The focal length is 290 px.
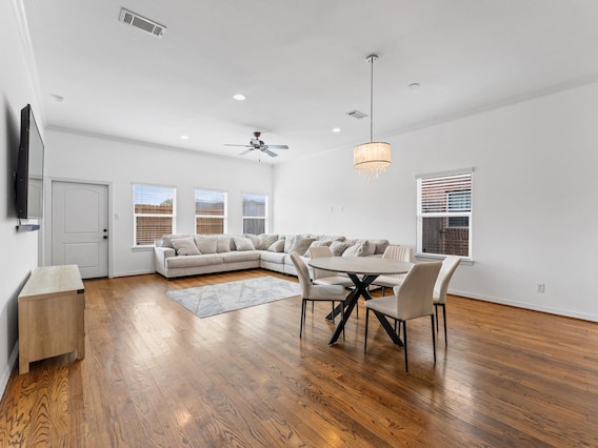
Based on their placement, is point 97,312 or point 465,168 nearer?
point 97,312

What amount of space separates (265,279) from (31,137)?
423cm

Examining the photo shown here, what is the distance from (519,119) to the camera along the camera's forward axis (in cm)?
403

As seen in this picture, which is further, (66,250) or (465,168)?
(66,250)

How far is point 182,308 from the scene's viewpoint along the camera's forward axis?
159 inches

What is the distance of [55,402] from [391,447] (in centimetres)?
219

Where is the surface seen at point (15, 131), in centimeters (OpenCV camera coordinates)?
(-248, -81, 255)

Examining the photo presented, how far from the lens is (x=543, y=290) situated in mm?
3847

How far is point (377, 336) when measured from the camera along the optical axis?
10.2ft

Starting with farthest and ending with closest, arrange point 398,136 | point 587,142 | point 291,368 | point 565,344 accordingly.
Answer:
point 398,136, point 587,142, point 565,344, point 291,368

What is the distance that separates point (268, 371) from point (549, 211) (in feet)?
13.5

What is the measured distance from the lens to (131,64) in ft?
10.8

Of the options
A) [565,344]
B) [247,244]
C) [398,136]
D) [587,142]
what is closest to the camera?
[565,344]

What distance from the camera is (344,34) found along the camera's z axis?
2702 mm

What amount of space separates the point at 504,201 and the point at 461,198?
641 millimetres

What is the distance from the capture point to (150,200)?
22.0ft

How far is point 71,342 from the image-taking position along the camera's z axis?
252cm

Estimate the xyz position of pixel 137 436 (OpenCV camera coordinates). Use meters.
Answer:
(-0.91, 1.21, 1.64)

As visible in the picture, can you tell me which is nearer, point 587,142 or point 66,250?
point 587,142

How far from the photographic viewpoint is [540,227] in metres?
3.87

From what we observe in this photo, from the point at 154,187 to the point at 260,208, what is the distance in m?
3.00

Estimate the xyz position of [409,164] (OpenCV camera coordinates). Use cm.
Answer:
(207, -112, 535)

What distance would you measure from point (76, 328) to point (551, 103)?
19.7 feet
